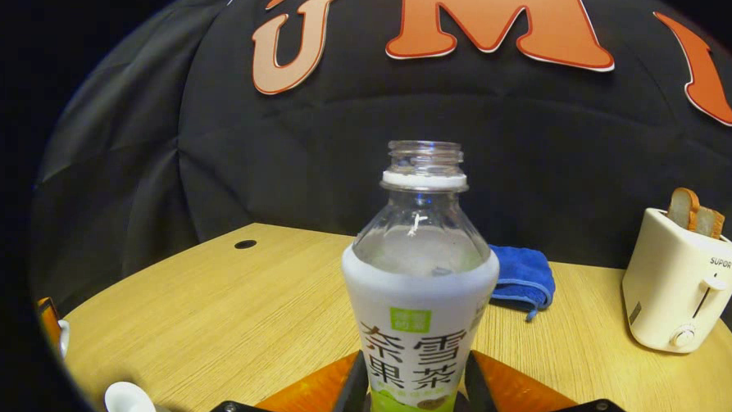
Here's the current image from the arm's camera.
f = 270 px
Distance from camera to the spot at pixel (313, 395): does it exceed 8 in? No.
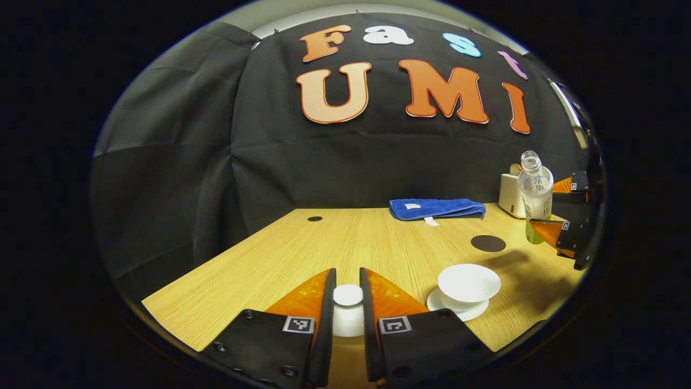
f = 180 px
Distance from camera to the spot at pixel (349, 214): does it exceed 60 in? No.
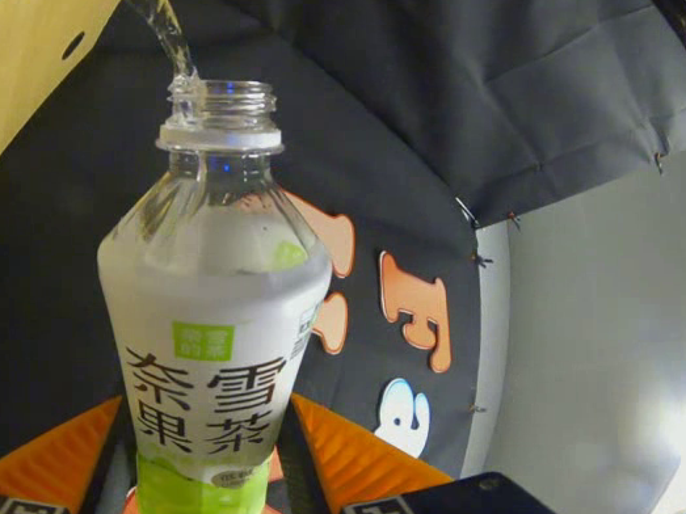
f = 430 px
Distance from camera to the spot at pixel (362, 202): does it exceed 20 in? Yes.
